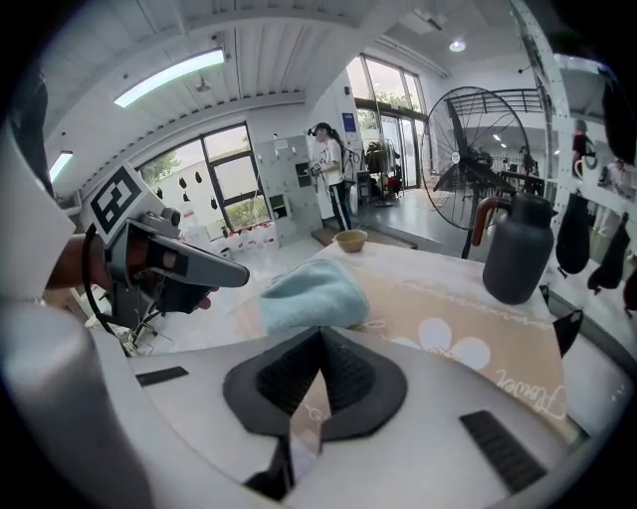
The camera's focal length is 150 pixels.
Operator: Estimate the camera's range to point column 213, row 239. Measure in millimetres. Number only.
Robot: 2909
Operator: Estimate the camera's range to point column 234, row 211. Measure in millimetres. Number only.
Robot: 2943
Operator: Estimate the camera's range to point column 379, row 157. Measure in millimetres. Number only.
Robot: 2987
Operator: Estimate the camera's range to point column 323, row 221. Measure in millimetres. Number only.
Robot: 3018
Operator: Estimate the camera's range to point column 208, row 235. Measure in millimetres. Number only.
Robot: 2852
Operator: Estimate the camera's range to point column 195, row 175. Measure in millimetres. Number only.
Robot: 2363
